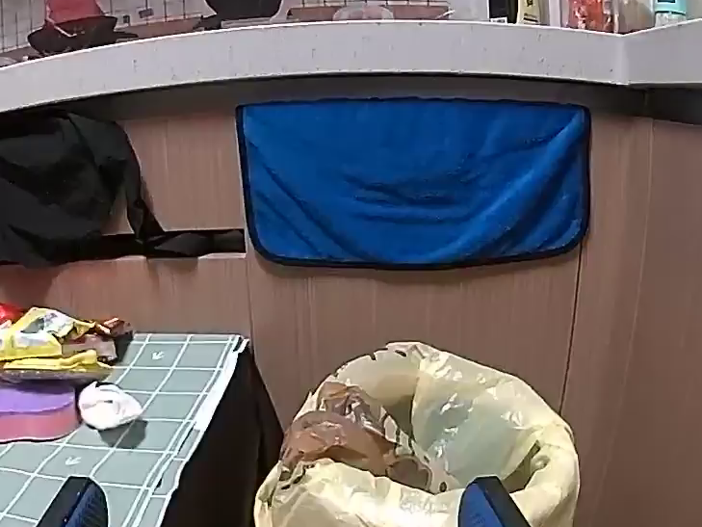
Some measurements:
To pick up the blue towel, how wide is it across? ~6.9 inches
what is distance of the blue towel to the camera ~23.0 inches
